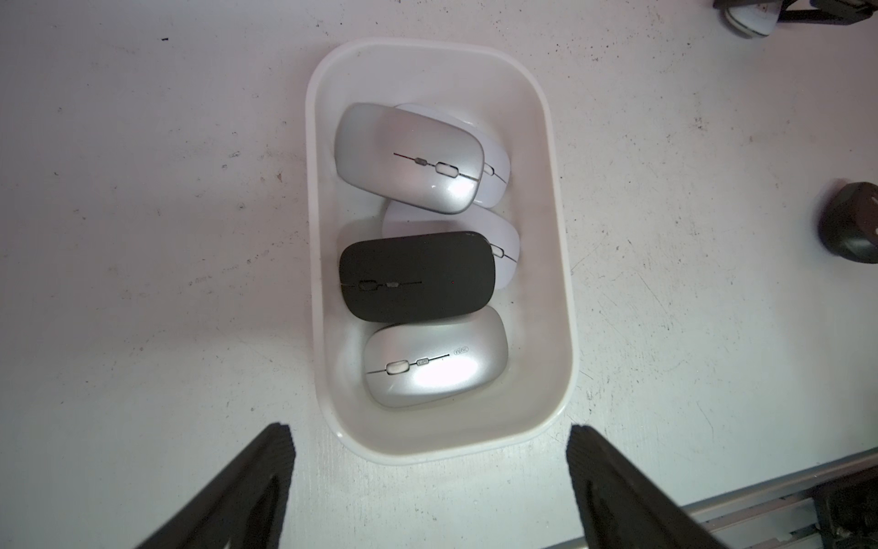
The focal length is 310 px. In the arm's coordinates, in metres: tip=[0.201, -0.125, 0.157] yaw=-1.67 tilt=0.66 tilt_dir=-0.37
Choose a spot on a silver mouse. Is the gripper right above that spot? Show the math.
Silver mouse: pixel (435, 366)
Going straight down, the gripper lands at: (404, 376)
Error right in the picture ≈ 0.021 m
Error up in the picture ≈ 0.006 m
Picture right, in the arm's axes = (cos(yaw), sin(yaw)) = (cos(-1.67), sin(-1.67)) = (-0.099, -0.995)
Picture up, in the arm's axes = (-sin(yaw), cos(yaw)) = (0.995, -0.099)
Move = error right × picture right + error up × picture up = 0.021 × (-0.099, -0.995) + 0.006 × (0.995, -0.099) = (0.004, -0.021) m
Target = tip + move = (0.201, -0.125) + (0.004, -0.021) = (0.205, -0.146) m
Length of the move = √(0.004² + (-0.021)²) = 0.021 m
Lined up (within 0.02 m)? 0.021 ≥ 0.02, so no
